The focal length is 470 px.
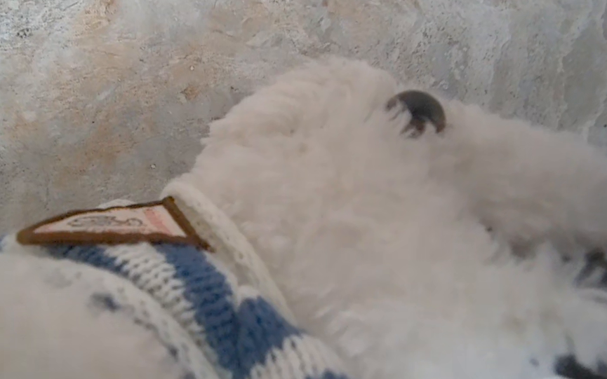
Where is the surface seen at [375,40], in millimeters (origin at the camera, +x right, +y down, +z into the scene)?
(36, -75, 274)

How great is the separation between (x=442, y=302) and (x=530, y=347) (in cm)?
1.6

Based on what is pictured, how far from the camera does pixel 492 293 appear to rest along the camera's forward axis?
3.76 inches

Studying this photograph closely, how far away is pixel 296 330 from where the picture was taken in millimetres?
78

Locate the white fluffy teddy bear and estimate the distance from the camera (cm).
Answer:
(365,217), 10.4 cm

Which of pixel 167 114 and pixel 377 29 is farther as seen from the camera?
pixel 377 29

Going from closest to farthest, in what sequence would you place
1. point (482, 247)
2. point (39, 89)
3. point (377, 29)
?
point (482, 247)
point (39, 89)
point (377, 29)

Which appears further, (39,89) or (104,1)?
(104,1)

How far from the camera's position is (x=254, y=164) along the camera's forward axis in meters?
0.111

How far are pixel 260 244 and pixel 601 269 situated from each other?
61mm

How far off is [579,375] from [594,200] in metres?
0.040

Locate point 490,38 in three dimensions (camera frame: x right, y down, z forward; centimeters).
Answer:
(10.5, -8.1, 29.9)

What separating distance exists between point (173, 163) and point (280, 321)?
0.155m

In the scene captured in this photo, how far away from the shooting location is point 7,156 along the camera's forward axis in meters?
0.195

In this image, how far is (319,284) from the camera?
9.5 cm

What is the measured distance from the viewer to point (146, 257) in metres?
0.083

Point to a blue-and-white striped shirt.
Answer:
[234,335]

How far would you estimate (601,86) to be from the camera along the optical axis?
31.5cm

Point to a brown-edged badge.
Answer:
(116, 226)

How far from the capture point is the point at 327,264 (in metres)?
0.097
